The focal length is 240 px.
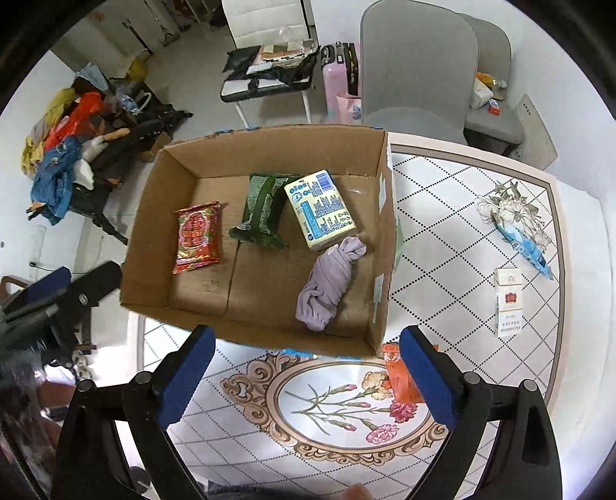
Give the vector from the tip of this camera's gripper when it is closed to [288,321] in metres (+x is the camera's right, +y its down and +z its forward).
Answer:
(-0.025, 0.046, 0.187)

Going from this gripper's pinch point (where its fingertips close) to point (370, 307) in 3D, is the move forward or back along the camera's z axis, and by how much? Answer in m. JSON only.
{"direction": "forward", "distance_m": 0.164}

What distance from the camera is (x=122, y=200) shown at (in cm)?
143.1

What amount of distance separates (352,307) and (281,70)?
1.030m

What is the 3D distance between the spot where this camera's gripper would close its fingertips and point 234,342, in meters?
0.118

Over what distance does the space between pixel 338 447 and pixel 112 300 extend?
1.735 m

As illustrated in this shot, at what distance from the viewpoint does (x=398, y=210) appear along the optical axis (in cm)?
33.0

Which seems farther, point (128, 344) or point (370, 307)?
point (128, 344)

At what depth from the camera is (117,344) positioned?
119.2cm

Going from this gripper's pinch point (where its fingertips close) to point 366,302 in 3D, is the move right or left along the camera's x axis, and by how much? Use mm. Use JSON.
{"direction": "right", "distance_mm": 79}

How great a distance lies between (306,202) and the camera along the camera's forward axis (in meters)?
0.295

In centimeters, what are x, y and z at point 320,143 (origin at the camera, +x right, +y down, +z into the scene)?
(2.0, -15.5, 28.4)

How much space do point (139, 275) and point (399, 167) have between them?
0.436m

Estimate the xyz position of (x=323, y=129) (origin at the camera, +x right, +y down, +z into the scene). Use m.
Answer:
(0.021, -0.162, 0.257)

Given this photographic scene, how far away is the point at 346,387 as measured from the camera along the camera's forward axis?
295 mm

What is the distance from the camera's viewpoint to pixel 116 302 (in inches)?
49.34

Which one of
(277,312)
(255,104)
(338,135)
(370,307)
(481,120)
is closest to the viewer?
(338,135)

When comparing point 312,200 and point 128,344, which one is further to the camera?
point 128,344

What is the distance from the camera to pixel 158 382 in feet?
0.218

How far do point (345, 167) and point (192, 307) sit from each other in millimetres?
322

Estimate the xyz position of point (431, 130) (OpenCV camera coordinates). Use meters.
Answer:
(0.432, -0.452, 0.645)

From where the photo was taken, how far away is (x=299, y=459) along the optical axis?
0.918 ft

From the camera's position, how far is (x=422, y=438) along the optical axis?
0.256 meters

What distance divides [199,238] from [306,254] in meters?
0.166

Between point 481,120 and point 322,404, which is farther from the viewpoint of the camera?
point 481,120

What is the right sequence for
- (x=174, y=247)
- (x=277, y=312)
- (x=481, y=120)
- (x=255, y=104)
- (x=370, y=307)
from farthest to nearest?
(x=255, y=104), (x=481, y=120), (x=174, y=247), (x=277, y=312), (x=370, y=307)

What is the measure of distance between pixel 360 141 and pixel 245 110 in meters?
1.491
